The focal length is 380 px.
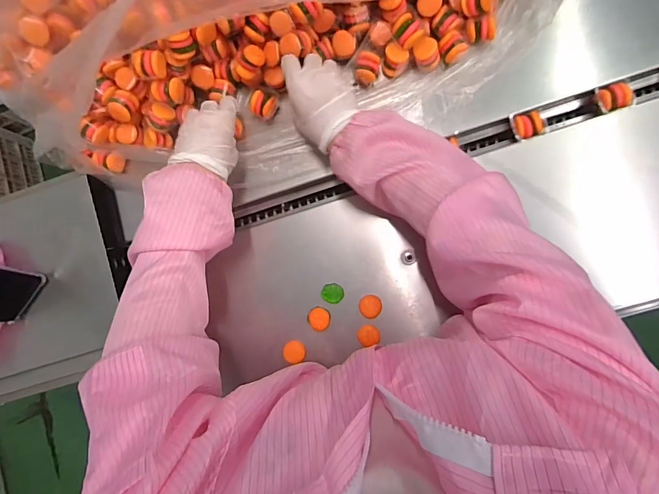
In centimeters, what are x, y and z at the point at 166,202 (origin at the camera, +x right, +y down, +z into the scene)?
(-16.5, -4.5, 39.0)

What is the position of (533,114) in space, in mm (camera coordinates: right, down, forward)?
(250, -163, 471)

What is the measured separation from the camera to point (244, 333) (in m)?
0.513

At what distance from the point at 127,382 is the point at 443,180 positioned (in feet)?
1.128

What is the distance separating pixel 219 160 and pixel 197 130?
44 millimetres

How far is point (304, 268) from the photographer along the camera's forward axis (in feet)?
1.675

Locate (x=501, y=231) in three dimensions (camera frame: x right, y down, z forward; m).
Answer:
(0.155, -0.014, 0.344)

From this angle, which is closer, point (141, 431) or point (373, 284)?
point (141, 431)

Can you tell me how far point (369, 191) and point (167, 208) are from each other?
0.212 meters

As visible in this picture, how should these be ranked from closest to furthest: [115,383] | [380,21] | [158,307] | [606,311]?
[606,311] < [115,383] < [158,307] < [380,21]

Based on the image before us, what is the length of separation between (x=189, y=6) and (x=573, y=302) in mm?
471

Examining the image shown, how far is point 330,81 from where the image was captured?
44.1 cm

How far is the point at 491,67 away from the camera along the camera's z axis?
46.9cm

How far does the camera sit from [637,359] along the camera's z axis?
25.6 cm

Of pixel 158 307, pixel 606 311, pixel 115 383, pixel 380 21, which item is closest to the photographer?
pixel 606 311

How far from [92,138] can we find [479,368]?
0.514 meters

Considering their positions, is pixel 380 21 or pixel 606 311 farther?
pixel 380 21

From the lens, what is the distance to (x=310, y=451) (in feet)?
0.903

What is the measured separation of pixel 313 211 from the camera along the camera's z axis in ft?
1.646

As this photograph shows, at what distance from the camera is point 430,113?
1.623 feet

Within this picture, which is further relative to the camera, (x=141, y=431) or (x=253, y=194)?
(x=253, y=194)

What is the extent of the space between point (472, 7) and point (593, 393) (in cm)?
42.6

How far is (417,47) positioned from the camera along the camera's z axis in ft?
1.525
